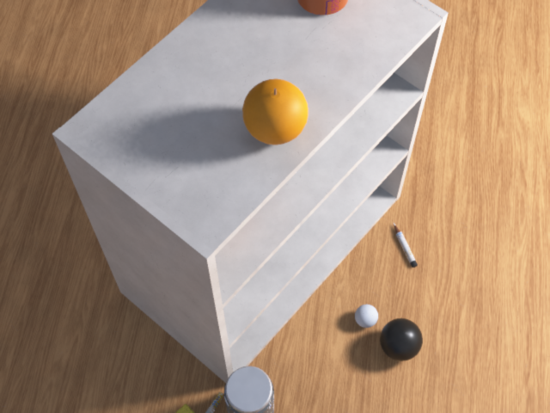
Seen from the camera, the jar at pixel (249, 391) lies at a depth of 4.2 ft.
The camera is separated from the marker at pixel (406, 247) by 5.0 ft.
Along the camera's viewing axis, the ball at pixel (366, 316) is 4.7 ft out.
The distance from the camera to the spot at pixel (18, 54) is 5.7 ft.
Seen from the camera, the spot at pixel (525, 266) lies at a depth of 5.0 ft.
